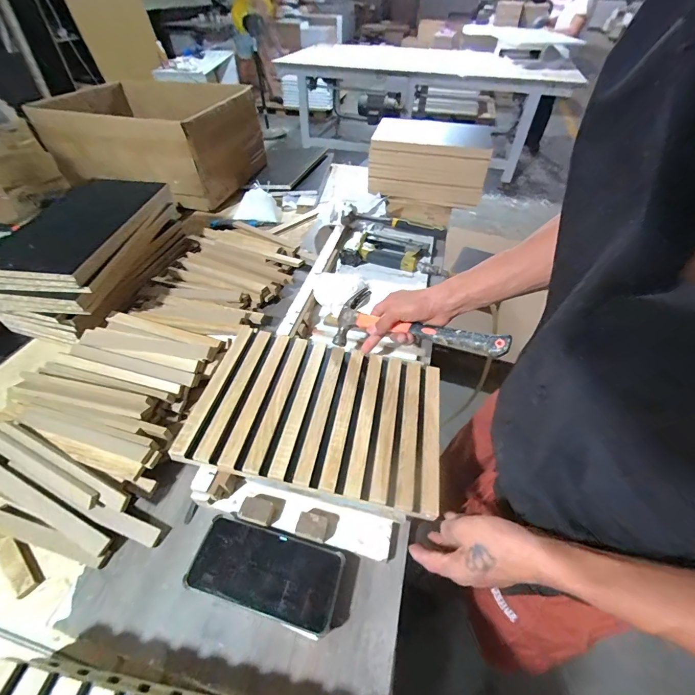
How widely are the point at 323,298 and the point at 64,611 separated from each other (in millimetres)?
565

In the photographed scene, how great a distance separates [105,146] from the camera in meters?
1.012

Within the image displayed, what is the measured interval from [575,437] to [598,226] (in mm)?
160

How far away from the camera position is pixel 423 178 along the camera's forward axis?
1.028 meters

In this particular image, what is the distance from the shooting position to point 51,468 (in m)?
0.444

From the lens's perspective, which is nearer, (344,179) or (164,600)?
(164,600)

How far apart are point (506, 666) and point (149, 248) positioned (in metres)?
1.467

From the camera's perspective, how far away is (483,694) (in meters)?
0.937

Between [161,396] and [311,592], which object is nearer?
[311,592]

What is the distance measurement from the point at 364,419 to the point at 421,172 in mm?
853

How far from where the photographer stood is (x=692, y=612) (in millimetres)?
233

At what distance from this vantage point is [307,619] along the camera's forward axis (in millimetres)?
354

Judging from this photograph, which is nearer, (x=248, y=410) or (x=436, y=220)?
(x=248, y=410)

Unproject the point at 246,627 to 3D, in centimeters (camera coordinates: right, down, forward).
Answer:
(-11.0, 30.5, 37.2)

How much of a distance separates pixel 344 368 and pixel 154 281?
495 mm

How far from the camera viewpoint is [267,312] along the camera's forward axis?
2.370ft

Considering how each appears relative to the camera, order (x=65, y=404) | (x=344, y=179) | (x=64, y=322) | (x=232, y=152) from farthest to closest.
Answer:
(x=344, y=179)
(x=232, y=152)
(x=64, y=322)
(x=65, y=404)

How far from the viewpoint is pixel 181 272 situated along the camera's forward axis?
75.4 centimetres

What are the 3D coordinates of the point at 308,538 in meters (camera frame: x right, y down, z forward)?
(-0.046, 0.227, 0.403)

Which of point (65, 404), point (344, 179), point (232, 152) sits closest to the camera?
point (65, 404)

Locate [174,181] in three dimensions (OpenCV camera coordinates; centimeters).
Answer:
(-48.7, -46.8, 95.8)

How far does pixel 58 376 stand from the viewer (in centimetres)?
53.5

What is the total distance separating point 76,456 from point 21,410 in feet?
0.524
